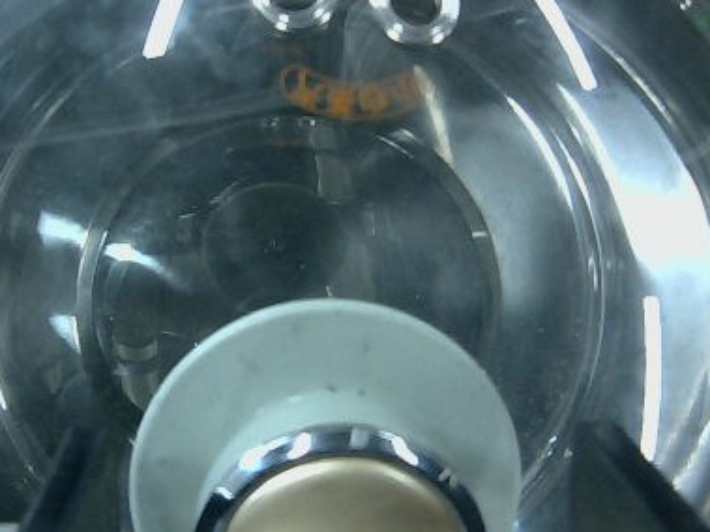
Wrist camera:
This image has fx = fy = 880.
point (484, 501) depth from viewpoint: 0.146 m
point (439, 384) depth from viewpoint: 0.146 m
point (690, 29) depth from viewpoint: 0.174 m
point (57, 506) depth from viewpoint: 0.117 m
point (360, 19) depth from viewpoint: 0.158 m
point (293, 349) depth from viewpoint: 0.142 m
